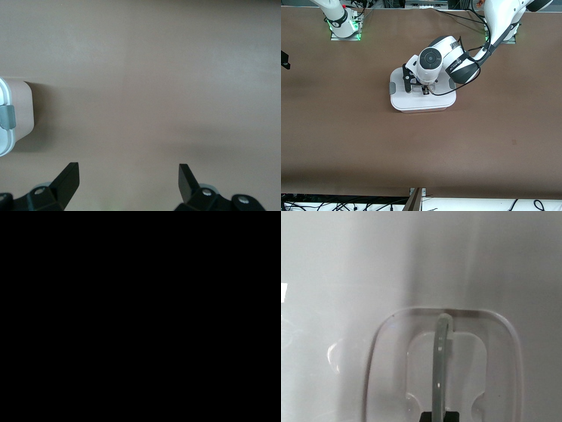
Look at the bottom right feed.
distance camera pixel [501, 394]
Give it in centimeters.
21.4 centimeters
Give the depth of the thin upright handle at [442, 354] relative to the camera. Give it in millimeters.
177 millimeters
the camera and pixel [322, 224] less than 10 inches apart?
yes
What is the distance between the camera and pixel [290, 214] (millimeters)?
192 millimeters
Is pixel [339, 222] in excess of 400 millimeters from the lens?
no
